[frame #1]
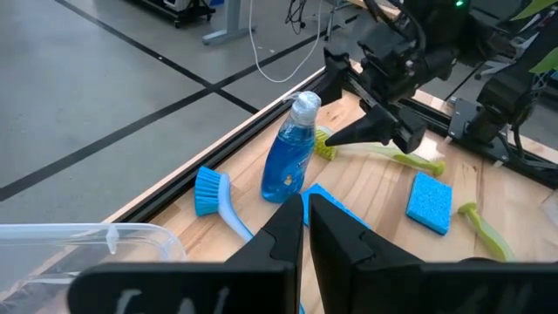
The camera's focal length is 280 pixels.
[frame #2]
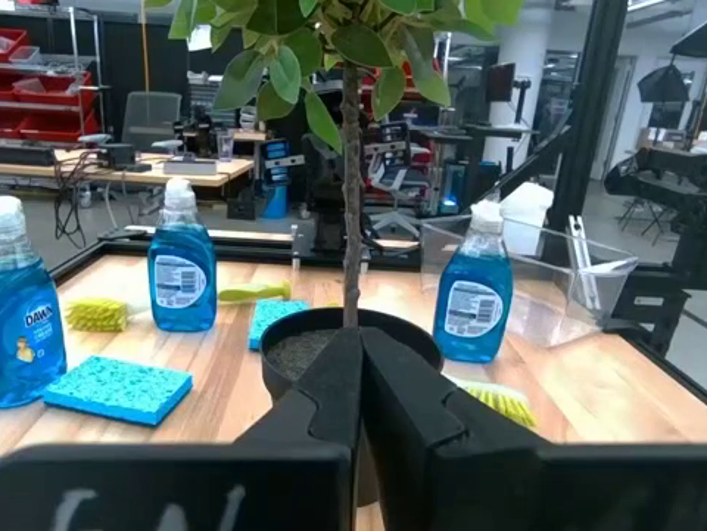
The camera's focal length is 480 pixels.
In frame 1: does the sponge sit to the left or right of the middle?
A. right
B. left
A

